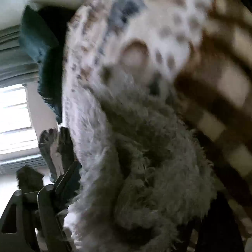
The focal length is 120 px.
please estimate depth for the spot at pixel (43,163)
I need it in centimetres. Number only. 224.0
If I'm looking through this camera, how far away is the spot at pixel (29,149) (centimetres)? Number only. 212.3
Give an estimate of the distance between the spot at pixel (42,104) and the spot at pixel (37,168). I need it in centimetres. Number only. 156.1
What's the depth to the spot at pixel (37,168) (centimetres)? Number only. 207.2
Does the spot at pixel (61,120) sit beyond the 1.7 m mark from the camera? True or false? False
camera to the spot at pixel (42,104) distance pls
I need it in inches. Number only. 66.5
